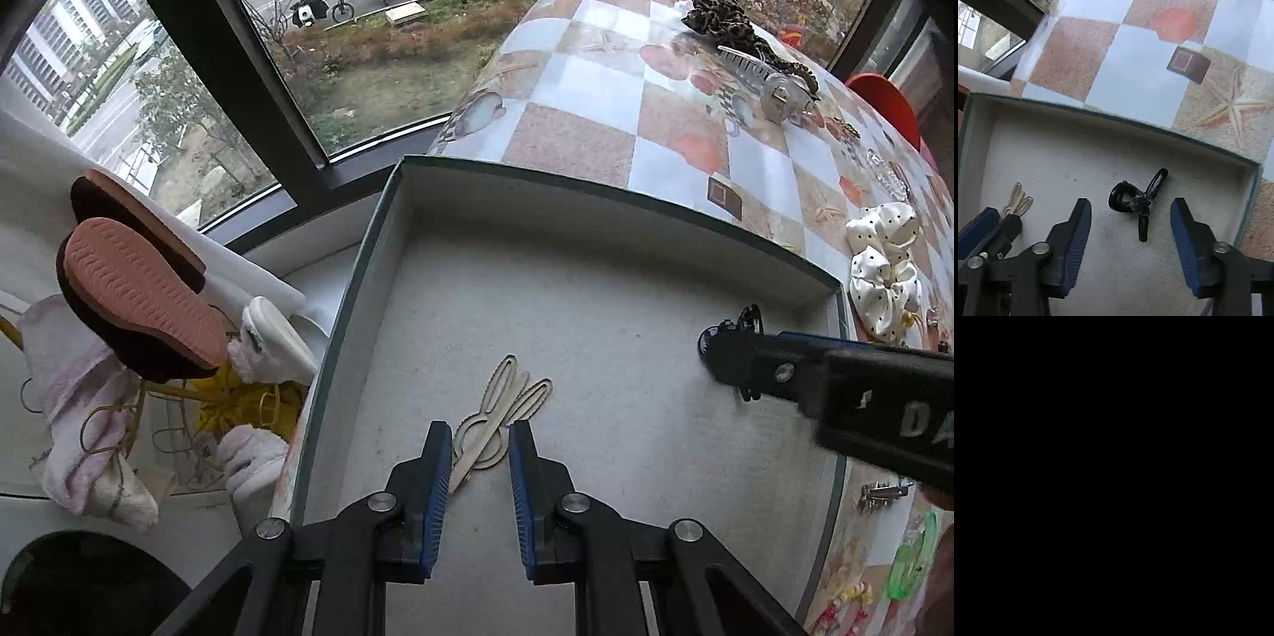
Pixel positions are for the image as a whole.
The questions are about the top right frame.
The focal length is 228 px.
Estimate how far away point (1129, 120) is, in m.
0.111
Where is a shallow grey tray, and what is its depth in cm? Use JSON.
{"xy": [1249, 210], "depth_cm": 9.0}
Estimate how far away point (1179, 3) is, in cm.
14.2
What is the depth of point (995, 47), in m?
1.689
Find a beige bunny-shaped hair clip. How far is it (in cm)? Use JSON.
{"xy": [1019, 200], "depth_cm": 16.4}
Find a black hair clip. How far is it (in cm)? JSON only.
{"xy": [1137, 200], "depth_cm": 11.9}
